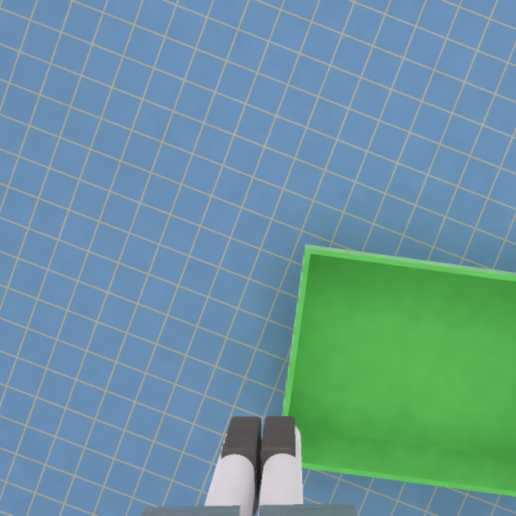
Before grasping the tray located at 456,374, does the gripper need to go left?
nope
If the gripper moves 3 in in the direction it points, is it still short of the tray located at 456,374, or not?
yep
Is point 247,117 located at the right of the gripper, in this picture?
nope
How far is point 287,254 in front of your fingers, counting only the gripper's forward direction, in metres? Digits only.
0.137
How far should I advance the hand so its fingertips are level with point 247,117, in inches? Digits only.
5.5
